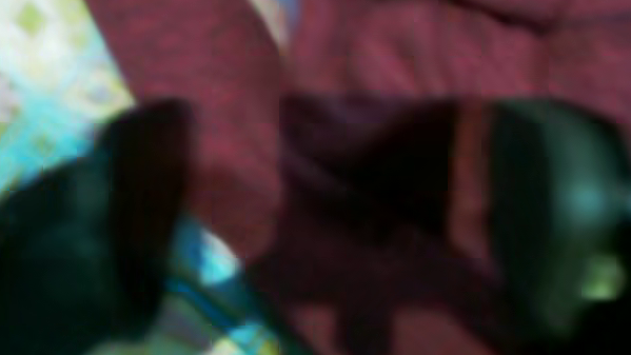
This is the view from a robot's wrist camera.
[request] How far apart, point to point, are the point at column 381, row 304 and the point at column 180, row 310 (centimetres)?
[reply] Approximately 5.2 centimetres
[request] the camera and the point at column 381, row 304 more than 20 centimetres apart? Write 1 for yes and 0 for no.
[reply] 0
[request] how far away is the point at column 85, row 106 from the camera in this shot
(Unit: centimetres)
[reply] Approximately 14.4 centimetres
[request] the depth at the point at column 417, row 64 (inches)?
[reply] Approximately 4.4 inches
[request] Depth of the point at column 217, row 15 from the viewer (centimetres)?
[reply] Approximately 12.3 centimetres
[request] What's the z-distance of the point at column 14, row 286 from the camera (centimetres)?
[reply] Approximately 7.1 centimetres
